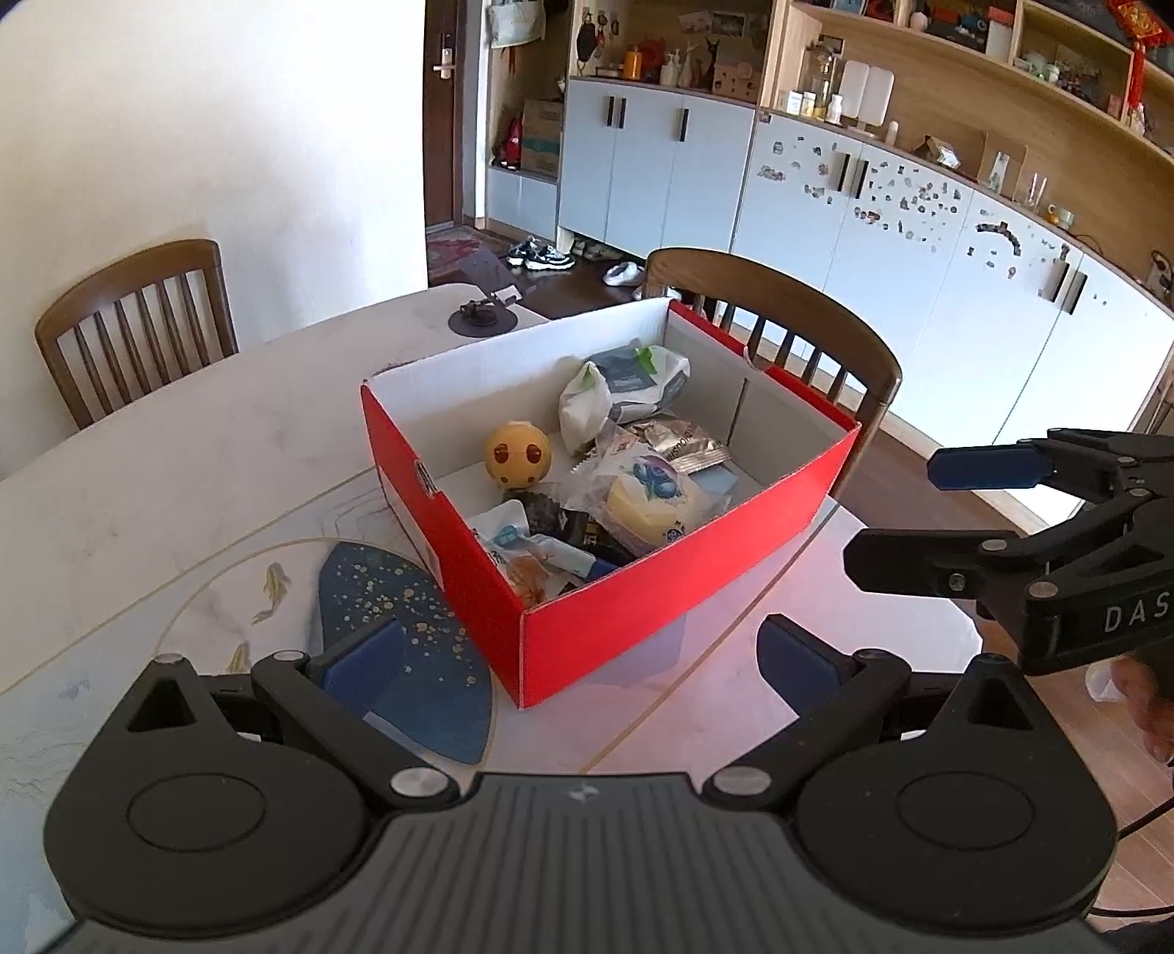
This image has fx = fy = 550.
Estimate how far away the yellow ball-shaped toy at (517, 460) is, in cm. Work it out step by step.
Actual size: about 4.6 cm
Edges: (517, 421), (517, 488)
Apparent size = 488 - 421 = 67 px
Distance = focal length * actual size / apparent size = 550 * 4.6 / 67 = 37.8 cm
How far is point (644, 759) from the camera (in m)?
0.292
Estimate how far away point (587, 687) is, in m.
0.323
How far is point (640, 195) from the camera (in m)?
2.152
